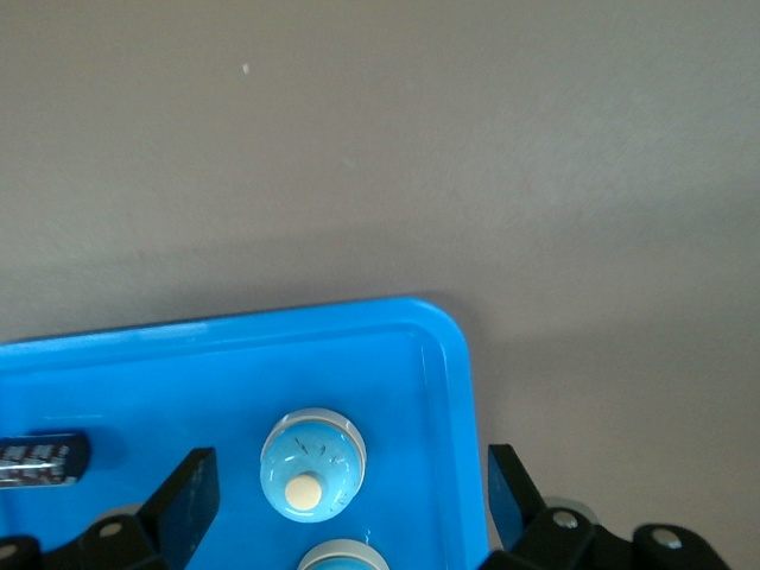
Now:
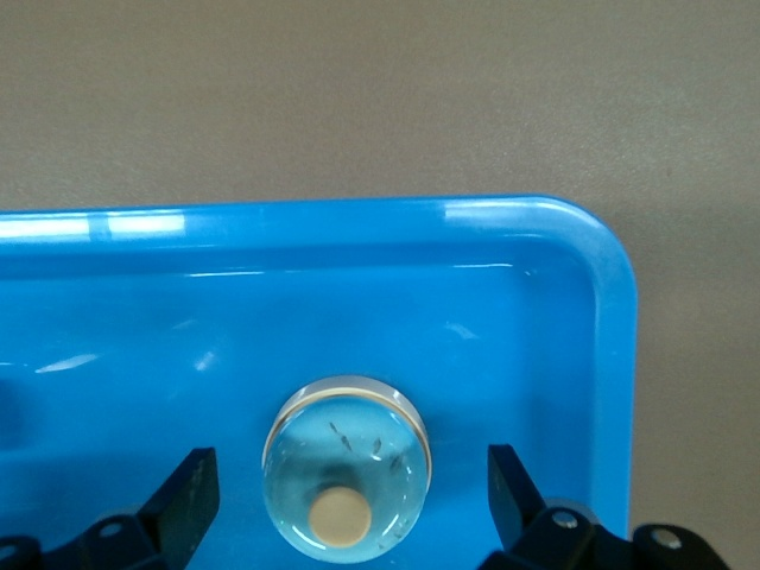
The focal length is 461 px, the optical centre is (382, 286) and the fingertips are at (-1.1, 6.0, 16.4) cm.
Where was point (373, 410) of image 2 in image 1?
[321, 428]
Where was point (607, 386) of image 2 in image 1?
[456, 402]
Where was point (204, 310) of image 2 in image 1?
[220, 373]
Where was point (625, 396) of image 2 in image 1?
[468, 407]
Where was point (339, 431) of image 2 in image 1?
[300, 443]
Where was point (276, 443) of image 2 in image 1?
[267, 452]
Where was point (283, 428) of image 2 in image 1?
[271, 442]
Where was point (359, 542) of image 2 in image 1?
[317, 507]
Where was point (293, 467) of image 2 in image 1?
[276, 466]
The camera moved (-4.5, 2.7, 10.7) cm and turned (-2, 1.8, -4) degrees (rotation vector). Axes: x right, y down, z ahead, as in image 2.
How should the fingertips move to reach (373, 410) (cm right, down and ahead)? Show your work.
Same point in image 1: (321, 428)
Lens distortion: small
Without the rotation = (321, 428) rotated by (2, -1.8, 4) degrees = (298, 406)
Parallax in x = 298 - 373 = -75 px
Pixels from centre = 298 - 382 = -84 px
Depth = (focal length * move right - pixels from centre * move ahead) / parallax = (461 * (-4.5) - (-84) * 10.7) / (-75) = (-2074.5 - (-898.8)) / (-75) = -1175.7 / (-75) = 15.7 cm
Right of the camera = (x - centre x) * depth / focal length = (373 - 382) * 15.7 / 461 = -0.3 cm
Down from the camera = (y - centre y) * depth / focal length = (410 - 286) * 15.7 / 461 = 4.2 cm
Offset = (right, down, depth) - fingertips = (-0.3, 4.2, 15.7) - (-1.1, 6.0, 16.4) = (0.8, -1.8, -0.7) cm
Is that point where the fingertips would close? no
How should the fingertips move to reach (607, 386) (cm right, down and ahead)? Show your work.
Same point in image 1: (456, 402)
Lens distortion: small
Without the rotation = (456, 402) rotated by (2, -1.8, 4) degrees = (433, 389)
Parallax in x = 433 - 607 = -174 px
Pixels from centre = 433 - 382 = 51 px
Depth = (focal length * move right - pixels from centre * move ahead) / parallax = (461 * (-4.5) - 51 * 10.7) / (-174) = (-2074.5 - 545.7) / (-174) = -2620.2 / (-174) = 15.1 cm
Right of the camera = (x - centre x) * depth / focal length = (607 - 382) * 15.1 / 461 = 7.4 cm
Down from the camera = (y - centre y) * depth / focal length = (386 - 286) * 15.1 / 461 = 3.3 cm
Offset = (right, down, depth) - fingertips = (7.4, 3.3, 15.1) - (-1.1, 6.0, 16.4) = (8.5, -2.7, -1.3) cm
Is that point where the fingertips would close? no
